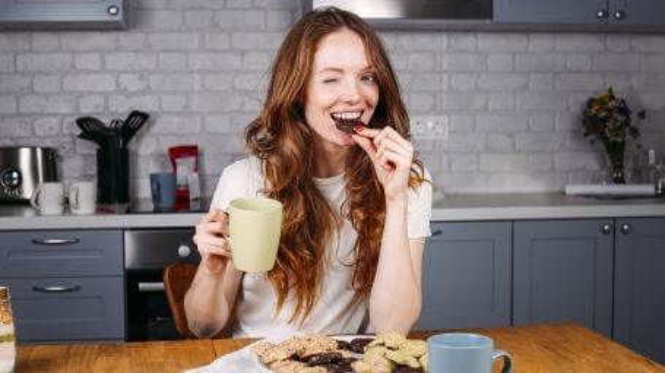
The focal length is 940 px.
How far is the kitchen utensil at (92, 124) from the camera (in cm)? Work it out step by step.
Edge pixels: (76, 124), (104, 124)
Physical span: about 12.1 cm
Span in pixels = 104 - 76 = 28 px
Depth = focal length * physical span / span in pixels = 940 * 12.1 / 28 = 406.2 cm
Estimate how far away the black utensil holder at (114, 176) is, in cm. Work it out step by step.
Edge pixels: (111, 147), (112, 204)
Physical span: about 23.6 cm
Span in pixels = sqrt((112 - 111)^2 + (204 - 147)^2) = 57 px
Depth = focal length * physical span / span in pixels = 940 * 23.6 / 57 = 389.2 cm
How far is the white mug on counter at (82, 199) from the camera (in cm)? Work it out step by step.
Edge pixels: (82, 181), (82, 214)
Physical span: about 12.4 cm
Span in pixels = 214 - 181 = 33 px
Depth = focal length * physical span / span in pixels = 940 * 12.4 / 33 = 353.2 cm
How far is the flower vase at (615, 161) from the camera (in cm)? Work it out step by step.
Edge pixels: (615, 140), (614, 183)
Physical span: about 19.4 cm
Span in pixels = sqrt((615 - 614)^2 + (183 - 140)^2) = 43 px
Depth = focal length * physical span / span in pixels = 940 * 19.4 / 43 = 424.1 cm
